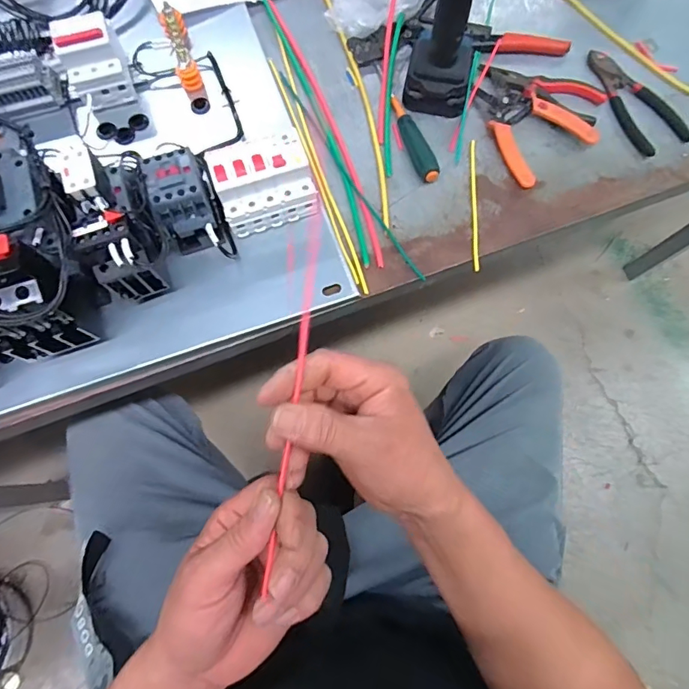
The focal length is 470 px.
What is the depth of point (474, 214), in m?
0.520
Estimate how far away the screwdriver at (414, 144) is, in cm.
53.7
